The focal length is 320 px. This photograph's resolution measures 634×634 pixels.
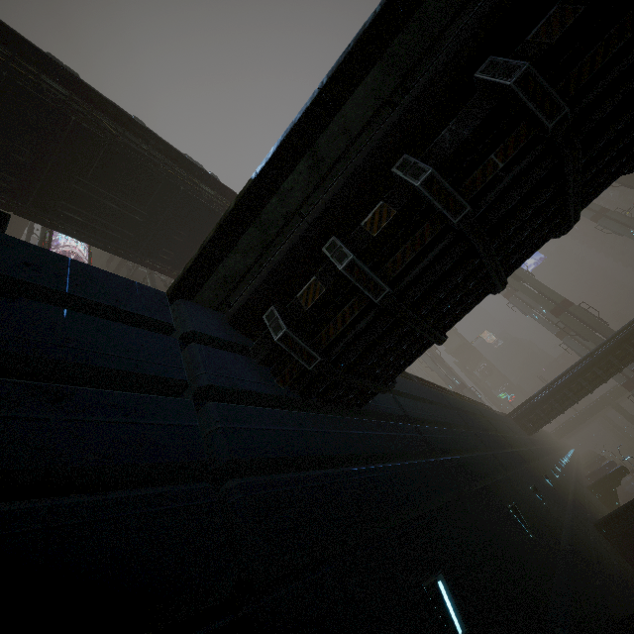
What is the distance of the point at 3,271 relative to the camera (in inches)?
114

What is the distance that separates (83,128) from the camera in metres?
11.5

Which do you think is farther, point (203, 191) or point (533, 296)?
point (533, 296)

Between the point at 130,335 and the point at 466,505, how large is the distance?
24.5 feet

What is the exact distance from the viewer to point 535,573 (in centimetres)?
684

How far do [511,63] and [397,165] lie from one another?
1.49 metres

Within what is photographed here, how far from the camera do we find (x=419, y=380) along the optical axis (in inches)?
592

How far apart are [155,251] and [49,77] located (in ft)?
22.9

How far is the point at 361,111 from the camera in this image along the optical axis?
4.33m

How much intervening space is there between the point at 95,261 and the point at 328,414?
116 ft

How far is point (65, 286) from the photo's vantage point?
10.8 ft

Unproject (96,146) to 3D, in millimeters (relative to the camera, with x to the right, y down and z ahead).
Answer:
(-8338, -6465, 11992)

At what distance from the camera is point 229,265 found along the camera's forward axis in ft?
16.4

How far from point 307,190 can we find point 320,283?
1489 mm

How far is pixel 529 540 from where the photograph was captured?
8.14 meters

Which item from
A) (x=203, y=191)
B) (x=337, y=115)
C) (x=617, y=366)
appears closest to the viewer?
(x=337, y=115)

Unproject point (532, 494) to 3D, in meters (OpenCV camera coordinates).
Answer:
(8.36, 6.90, 12.30)

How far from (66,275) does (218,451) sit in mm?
2486

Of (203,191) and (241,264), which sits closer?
(241,264)

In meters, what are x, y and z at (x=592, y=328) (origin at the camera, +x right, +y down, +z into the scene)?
(29.32, 1.21, 33.69)

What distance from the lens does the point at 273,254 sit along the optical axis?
4.95m

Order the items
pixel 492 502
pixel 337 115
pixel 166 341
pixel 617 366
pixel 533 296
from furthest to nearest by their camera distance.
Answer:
1. pixel 533 296
2. pixel 617 366
3. pixel 492 502
4. pixel 337 115
5. pixel 166 341

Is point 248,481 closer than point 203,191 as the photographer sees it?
Yes
